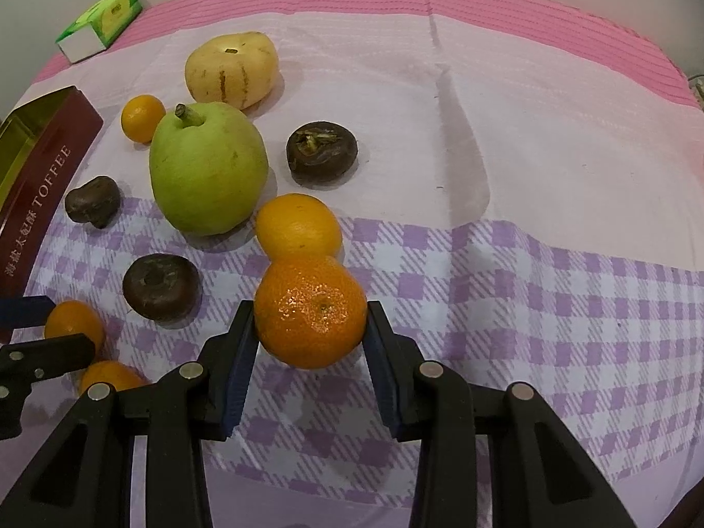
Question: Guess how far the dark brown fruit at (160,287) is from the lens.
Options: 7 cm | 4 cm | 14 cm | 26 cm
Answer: 14 cm

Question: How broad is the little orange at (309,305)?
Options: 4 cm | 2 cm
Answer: 4 cm

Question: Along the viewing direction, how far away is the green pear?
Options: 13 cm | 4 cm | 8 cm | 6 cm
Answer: 13 cm

